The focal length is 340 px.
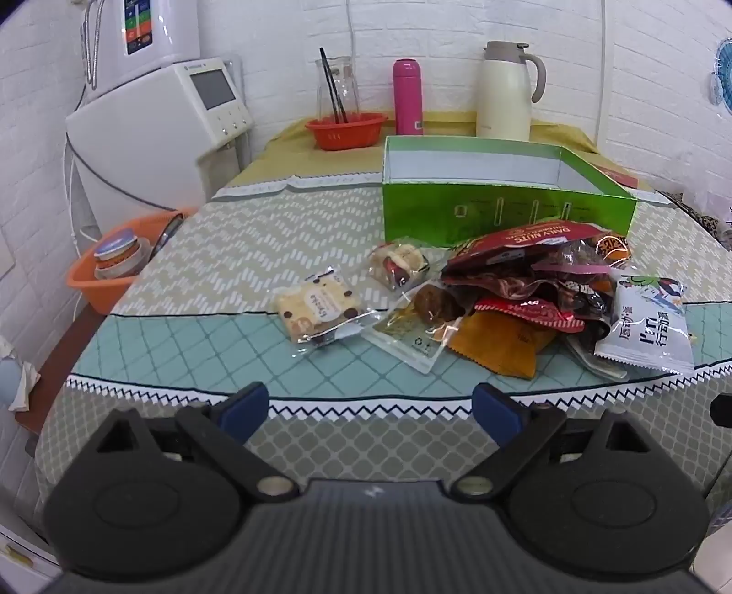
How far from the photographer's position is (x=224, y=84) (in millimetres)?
636

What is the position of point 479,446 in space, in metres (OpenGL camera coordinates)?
(0.057, -0.080, -0.173)

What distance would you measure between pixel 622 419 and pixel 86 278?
2.753 ft

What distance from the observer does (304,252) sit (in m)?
0.34

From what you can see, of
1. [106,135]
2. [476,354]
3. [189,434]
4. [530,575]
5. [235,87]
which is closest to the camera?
[530,575]

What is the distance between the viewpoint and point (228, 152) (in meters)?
0.75

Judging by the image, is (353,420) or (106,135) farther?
(106,135)

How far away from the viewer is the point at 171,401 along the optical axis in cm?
20.5

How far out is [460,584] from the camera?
0.117 ft

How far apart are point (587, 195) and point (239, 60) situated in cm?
84.8

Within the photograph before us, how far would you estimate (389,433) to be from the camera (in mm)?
185

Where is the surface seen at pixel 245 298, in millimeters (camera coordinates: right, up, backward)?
(-118, 5, -290)

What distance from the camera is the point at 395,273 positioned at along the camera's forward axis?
27.1 cm

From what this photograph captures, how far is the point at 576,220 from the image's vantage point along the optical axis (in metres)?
0.30

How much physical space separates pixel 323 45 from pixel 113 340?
0.78m

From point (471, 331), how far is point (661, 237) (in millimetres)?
385

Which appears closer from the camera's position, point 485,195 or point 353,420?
point 353,420

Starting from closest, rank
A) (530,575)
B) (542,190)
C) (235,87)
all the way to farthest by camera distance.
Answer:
(530,575) → (542,190) → (235,87)

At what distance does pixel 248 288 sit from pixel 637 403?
336mm

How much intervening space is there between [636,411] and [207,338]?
327mm

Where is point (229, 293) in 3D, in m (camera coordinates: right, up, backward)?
(-0.138, 0.010, -0.297)

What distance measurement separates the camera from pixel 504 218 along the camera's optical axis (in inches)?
12.24

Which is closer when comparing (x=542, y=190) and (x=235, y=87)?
(x=542, y=190)
